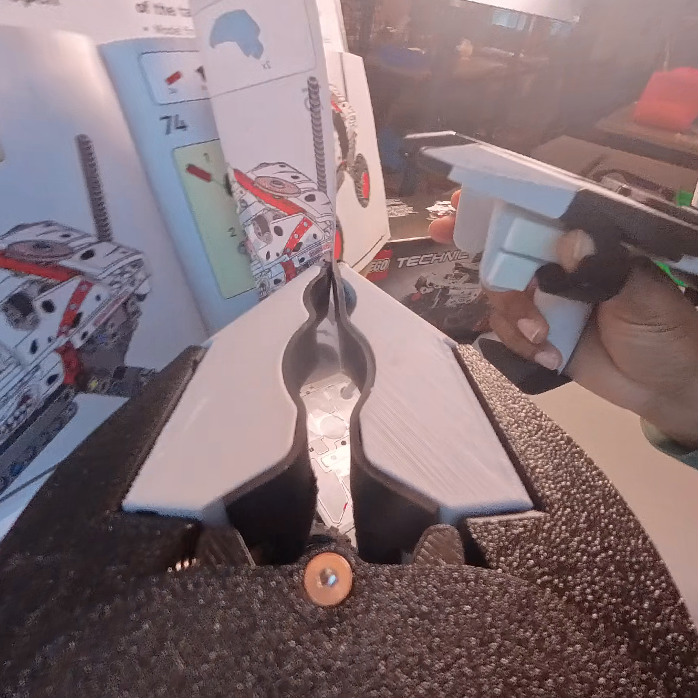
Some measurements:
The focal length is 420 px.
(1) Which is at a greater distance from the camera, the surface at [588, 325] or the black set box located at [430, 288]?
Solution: Looks like the black set box located at [430, 288].
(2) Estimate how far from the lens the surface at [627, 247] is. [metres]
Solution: Roughly 0.183 m from the viewpoint.
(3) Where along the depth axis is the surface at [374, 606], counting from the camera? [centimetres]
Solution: I'd estimate 5.3 cm.
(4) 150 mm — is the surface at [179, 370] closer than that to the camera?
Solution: yes
